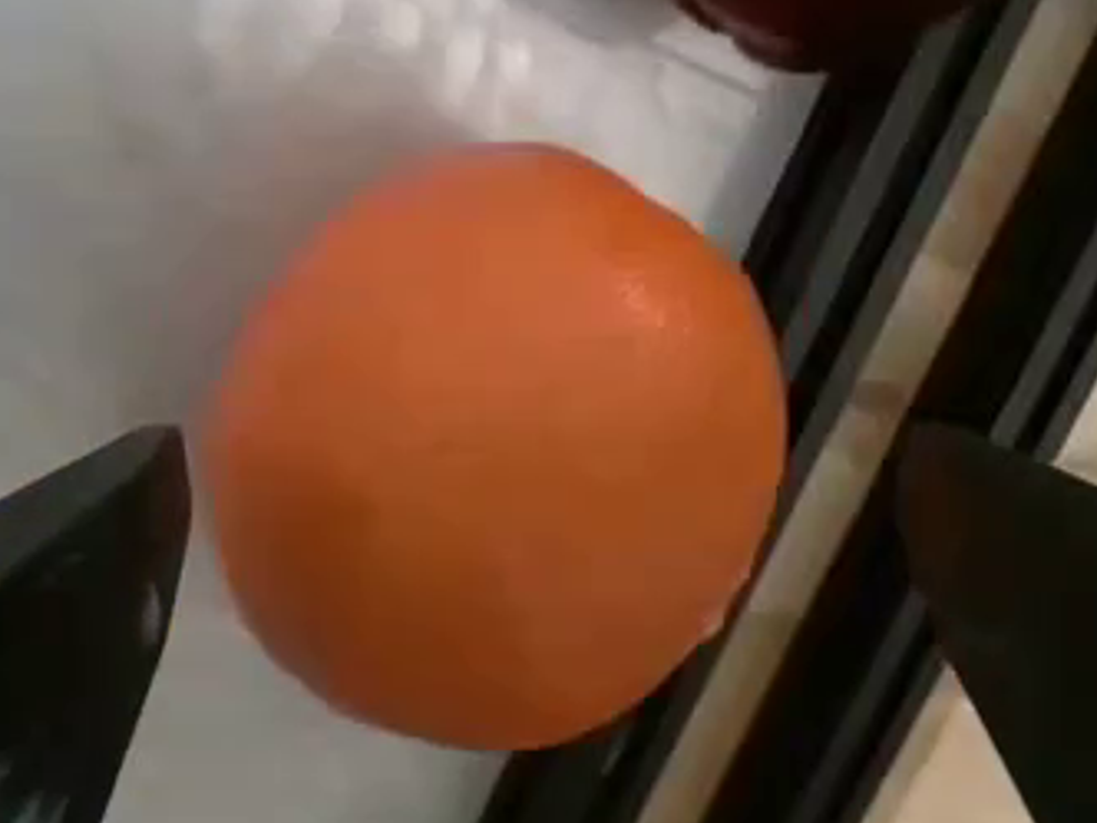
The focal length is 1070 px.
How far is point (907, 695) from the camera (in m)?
0.262
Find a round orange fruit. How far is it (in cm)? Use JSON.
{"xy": [500, 444], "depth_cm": 12.8}
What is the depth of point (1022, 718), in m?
0.086
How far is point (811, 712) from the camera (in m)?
0.257
